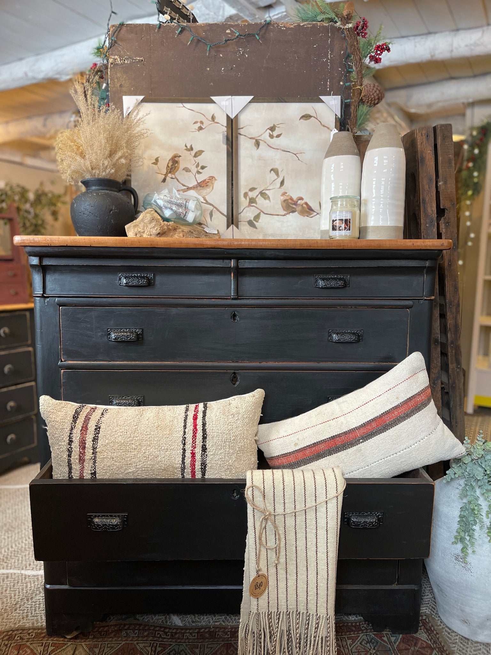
Q1. Now determine: the striped linen pillow at (153, 438) or the white ceramic vase with tan top at (383, 186), which is farther from the camera?
A1. The white ceramic vase with tan top.

Q2. Now determine: the black ceramic pitcher at (103, 208) or point (169, 141), which is farther from the camera?
A2. Point (169, 141).

Q3. What distance separates point (147, 446) from the black ceramic pitcher at (103, 208)? Report lengths in centimeters.
A3. I get 60 centimeters.

Q4. What's the distance from my viewpoint to point (265, 336)? Report lengths in centimeters.
A4. The camera is 137 centimeters from point (265, 336).

Q5. Let me know the depth of point (147, 446). Report lengths in centimeters.
A5. Roughly 121 centimeters.

Q6. Calculate the distance from the striped linen pillow at (153, 438) to the white ceramic vase with tan top at (383, 186). Report lengths in centimeters.
A6. Around 85 centimeters, point to point.

Q7. Please verify whether the lens is less than 200 centimeters from point (383, 296). (yes/no)
A7. Yes.

Q8. Between point (169, 141) and point (265, 336), what's the distance? Report lengths in centimeters.
A8. 67 centimeters

